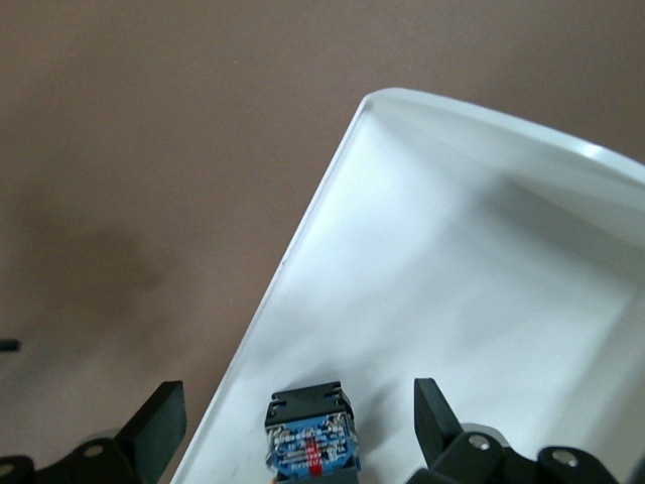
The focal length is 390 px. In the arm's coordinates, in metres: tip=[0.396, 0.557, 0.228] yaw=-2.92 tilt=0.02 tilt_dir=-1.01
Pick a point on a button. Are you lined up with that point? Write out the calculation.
Button: at (309, 436)
Spot straight below the gripper: (303, 352)
Gap right in the picture ≈ 0.004 m
Gap up in the picture ≈ -0.026 m
Picture right, in the arm's axes = (cos(yaw), sin(yaw)) = (cos(-2.92), sin(-2.92)) = (-0.976, -0.220)
Picture up, in the arm's axes = (-sin(yaw), cos(yaw)) = (0.220, -0.976)
Move = gap right · picture right + gap up · picture up = 0.004 · (-0.976, -0.220) + (-0.026) · (0.220, -0.976) = (-0.010, 0.024) m
Goal = tip + move = (0.396, 0.557) + (-0.010, 0.024) = (0.386, 0.581) m
Distance to move = √((-0.010)² + 0.024²) = 0.026 m
Lined up (within 0.02 m)? 0.026 ≥ 0.02, so no
